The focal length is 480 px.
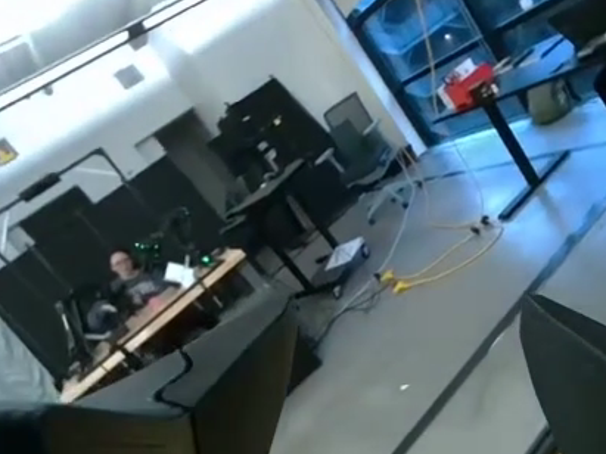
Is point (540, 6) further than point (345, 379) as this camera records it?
Yes

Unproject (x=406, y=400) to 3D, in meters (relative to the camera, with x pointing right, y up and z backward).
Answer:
(0.479, -0.802, -2.157)

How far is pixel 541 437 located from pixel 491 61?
407.6 cm

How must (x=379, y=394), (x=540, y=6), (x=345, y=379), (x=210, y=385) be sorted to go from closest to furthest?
(x=210, y=385)
(x=379, y=394)
(x=345, y=379)
(x=540, y=6)

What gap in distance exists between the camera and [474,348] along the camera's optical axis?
7.013 feet

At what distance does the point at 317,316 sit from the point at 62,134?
252.7cm

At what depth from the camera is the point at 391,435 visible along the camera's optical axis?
79.87 inches

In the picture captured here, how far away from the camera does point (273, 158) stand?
12.134 feet

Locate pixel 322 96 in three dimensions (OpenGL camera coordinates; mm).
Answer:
(204, 1297, -4770)

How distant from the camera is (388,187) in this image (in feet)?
16.060

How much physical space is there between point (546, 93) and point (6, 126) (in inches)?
167.53

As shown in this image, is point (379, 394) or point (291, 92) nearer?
point (379, 394)

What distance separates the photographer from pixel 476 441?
1.697m

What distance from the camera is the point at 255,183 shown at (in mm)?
3731

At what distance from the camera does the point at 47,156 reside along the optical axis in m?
4.032

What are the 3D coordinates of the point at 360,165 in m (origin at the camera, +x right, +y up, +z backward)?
(0.579, 0.604, -4.695)

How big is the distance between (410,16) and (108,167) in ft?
9.487

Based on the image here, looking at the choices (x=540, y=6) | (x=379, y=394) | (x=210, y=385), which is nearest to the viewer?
(x=210, y=385)

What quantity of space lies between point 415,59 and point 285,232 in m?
2.173

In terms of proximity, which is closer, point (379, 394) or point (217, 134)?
point (379, 394)

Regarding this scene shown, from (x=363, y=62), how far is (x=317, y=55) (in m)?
0.499

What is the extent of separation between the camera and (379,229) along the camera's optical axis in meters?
4.310

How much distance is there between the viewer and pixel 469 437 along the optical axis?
1.731 metres
